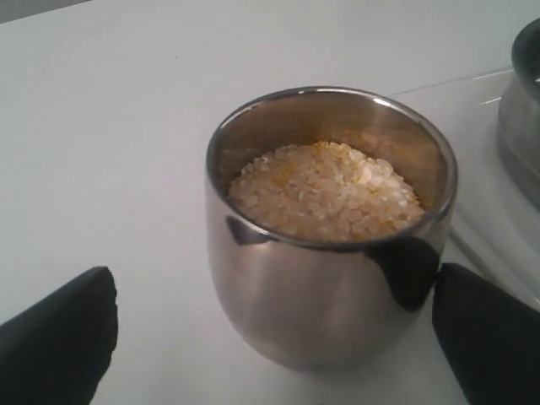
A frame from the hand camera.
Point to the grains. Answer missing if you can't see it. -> 325,190
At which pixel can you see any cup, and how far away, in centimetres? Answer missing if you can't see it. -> 278,279, 11 cm
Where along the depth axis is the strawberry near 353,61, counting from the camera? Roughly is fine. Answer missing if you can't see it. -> missing
